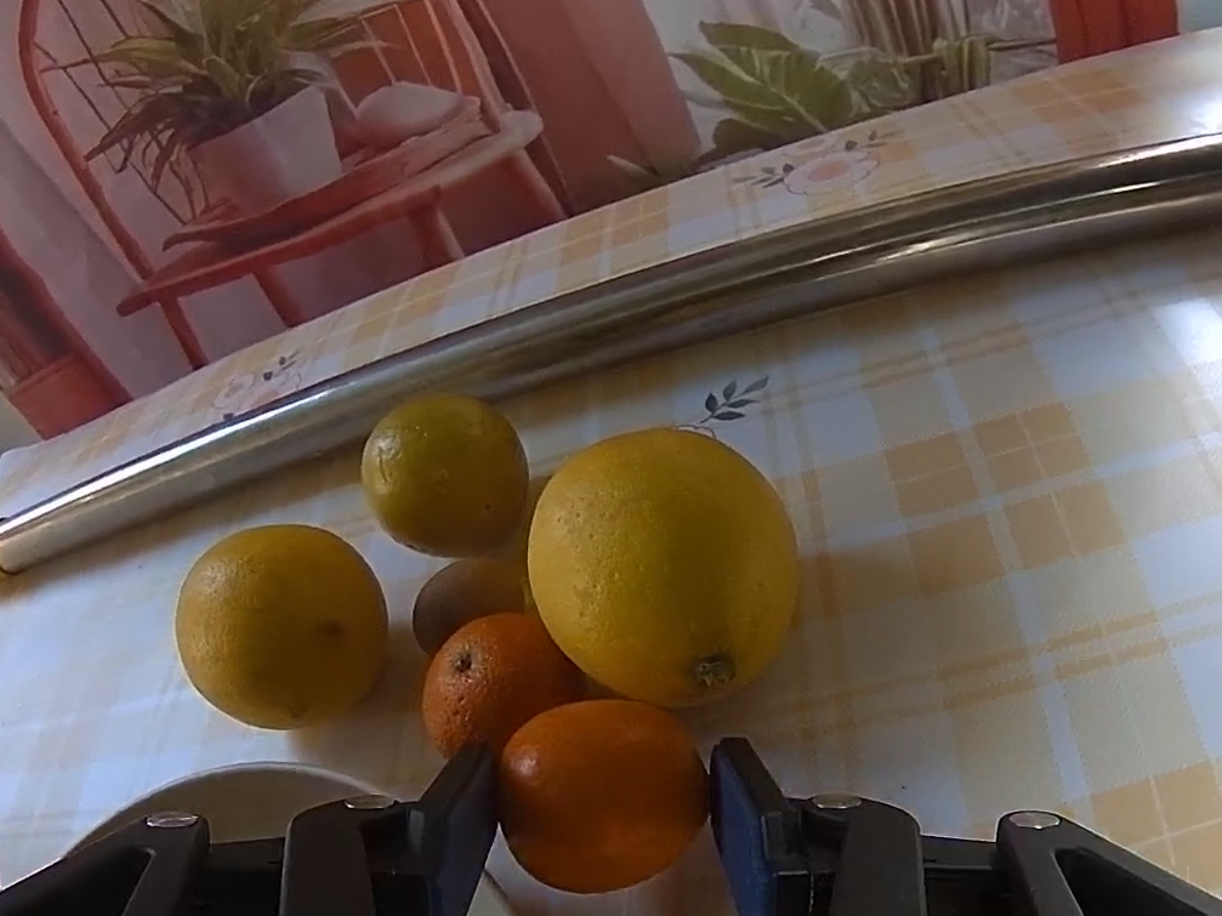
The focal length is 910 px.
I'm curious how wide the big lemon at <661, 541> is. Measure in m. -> Around 0.054 m.
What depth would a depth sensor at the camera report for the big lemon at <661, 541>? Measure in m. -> Around 0.169 m.
